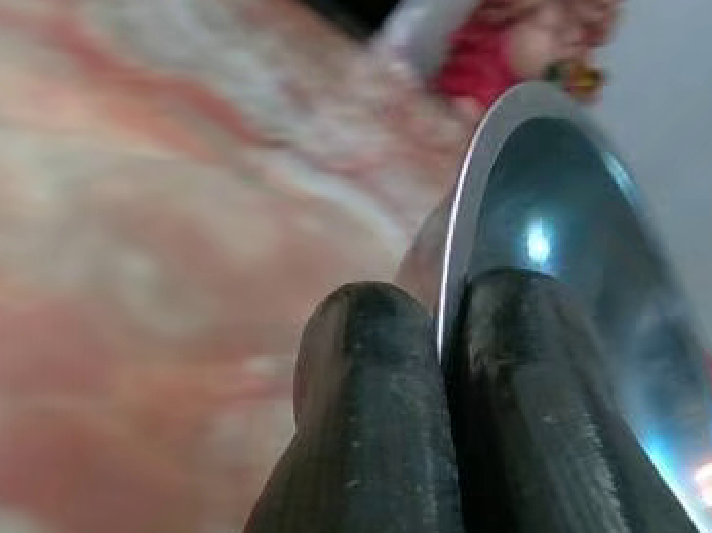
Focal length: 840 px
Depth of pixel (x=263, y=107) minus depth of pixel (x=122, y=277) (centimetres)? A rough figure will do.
22

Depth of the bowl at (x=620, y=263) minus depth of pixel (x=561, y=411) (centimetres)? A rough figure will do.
14

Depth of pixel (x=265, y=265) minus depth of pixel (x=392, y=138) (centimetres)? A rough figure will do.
-29

